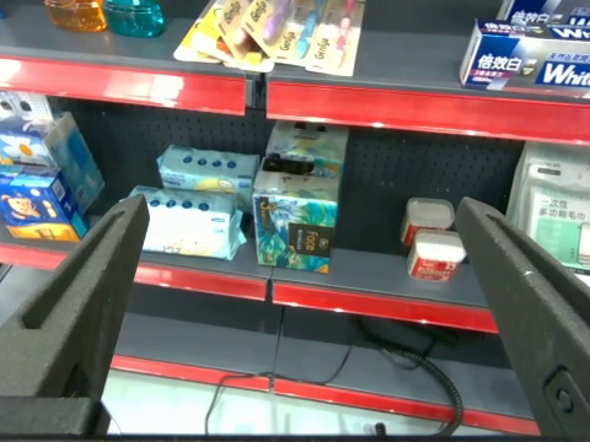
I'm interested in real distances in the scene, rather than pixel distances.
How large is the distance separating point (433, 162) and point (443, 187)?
0.065 m

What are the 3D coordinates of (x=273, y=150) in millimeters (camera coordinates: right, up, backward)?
(-35, 119, -673)

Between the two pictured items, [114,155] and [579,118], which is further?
[114,155]

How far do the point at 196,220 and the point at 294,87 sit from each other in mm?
344

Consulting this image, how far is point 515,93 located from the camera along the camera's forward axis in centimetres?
42.9

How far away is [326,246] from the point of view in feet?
2.231

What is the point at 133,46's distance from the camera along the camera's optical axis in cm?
48.3

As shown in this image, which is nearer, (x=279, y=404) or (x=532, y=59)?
(x=532, y=59)

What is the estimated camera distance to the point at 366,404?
96.9cm

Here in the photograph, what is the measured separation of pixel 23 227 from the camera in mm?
731

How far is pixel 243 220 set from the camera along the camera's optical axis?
0.773 m

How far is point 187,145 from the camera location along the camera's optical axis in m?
0.809

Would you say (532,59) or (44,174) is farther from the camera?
(44,174)

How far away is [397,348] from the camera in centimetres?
101.2

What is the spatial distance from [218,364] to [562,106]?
0.843m

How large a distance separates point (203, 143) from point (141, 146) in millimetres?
134

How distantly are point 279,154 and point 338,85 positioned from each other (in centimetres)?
25.0

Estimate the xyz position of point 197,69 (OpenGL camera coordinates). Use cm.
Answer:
(-10.8, 16.8, -44.0)

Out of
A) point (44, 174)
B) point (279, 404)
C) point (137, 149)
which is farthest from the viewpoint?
point (279, 404)

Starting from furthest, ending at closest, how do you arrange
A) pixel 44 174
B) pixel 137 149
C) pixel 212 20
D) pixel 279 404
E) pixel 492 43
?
pixel 279 404 > pixel 137 149 > pixel 44 174 > pixel 212 20 > pixel 492 43

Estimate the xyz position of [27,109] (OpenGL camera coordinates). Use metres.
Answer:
(-0.484, 0.202, -0.703)

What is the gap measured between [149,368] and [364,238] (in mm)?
603

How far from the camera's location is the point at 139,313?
3.380 ft
